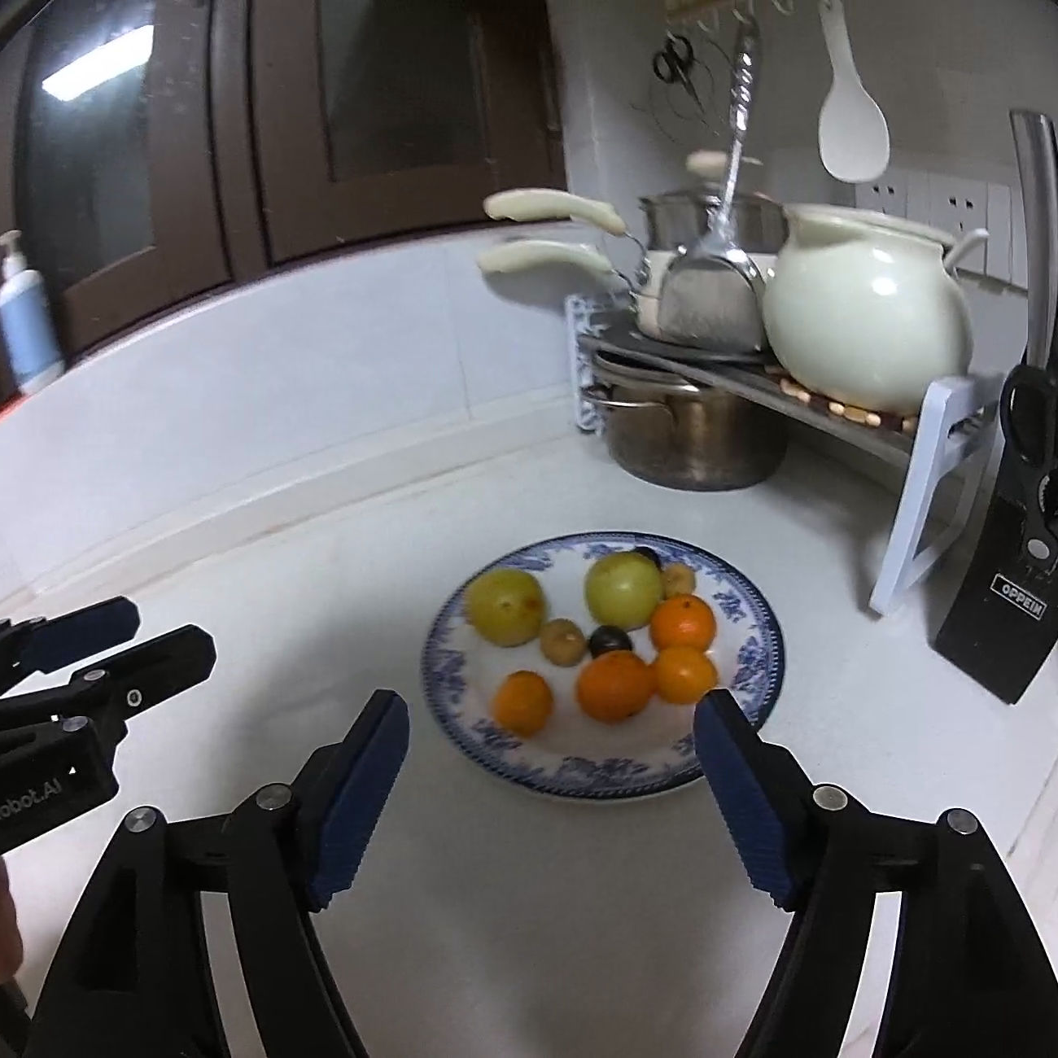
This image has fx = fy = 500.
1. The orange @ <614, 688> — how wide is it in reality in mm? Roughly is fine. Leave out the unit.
40
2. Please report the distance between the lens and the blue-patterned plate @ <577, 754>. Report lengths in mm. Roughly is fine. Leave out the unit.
237
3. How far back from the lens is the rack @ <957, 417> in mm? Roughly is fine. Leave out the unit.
203
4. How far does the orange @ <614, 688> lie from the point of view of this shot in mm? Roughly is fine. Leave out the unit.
240
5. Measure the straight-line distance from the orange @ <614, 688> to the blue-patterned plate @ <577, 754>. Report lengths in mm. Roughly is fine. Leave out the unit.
38
